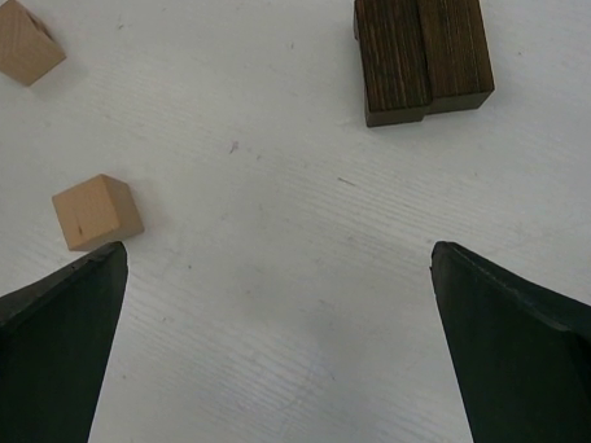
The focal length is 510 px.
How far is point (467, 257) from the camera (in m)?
0.13
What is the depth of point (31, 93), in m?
0.30
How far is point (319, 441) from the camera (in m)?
0.24
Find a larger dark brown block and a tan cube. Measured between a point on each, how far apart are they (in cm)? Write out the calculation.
Larger dark brown block: at (462, 82), depth: about 23.7 cm
Tan cube: at (99, 215), depth: about 24.7 cm
Offset across the image: about 18.4 cm
Depth offset = 24.7 - 23.7 = 1.0 cm
Straight-line distance = sqrt(offset across the image^2 + depth offset^2) = sqrt(18.4^2 + 1.0^2) = 18.4 cm
